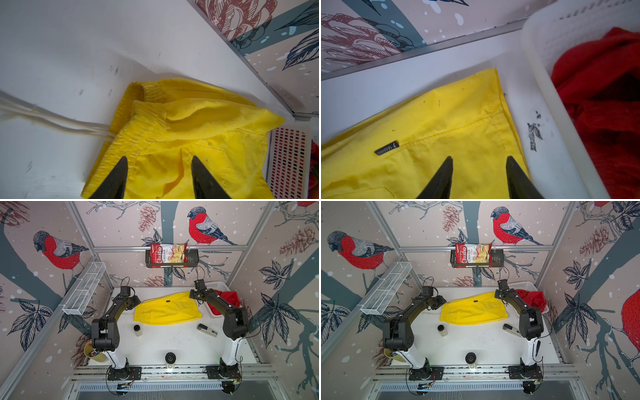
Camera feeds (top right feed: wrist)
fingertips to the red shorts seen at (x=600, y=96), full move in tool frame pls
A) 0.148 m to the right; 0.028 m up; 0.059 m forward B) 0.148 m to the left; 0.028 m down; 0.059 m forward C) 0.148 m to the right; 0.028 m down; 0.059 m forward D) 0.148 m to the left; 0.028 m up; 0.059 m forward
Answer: A
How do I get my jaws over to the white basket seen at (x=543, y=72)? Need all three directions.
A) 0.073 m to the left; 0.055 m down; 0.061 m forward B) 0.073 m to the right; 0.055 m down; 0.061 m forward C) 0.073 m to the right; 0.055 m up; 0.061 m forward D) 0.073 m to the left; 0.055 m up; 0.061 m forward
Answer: C
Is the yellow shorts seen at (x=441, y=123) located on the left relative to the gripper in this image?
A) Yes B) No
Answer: A
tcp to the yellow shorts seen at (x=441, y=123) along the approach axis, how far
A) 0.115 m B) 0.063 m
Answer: A
